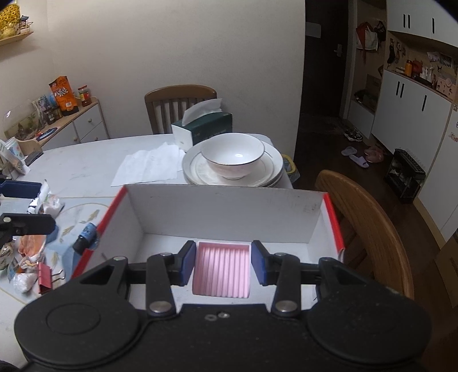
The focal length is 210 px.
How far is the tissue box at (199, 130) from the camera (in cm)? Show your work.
Physical size ~ 16.1 cm
Edge pixels: (175, 138), (232, 121)
Size in the image = sqrt((232 - 175)**2 + (138 - 121)**2) = 59 px
Depth = focal length * physical size / size in the image = 210 * 16.1 / 59 = 57.3 cm
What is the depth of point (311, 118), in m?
2.554
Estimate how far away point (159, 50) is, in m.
0.959
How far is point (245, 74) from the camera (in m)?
1.061
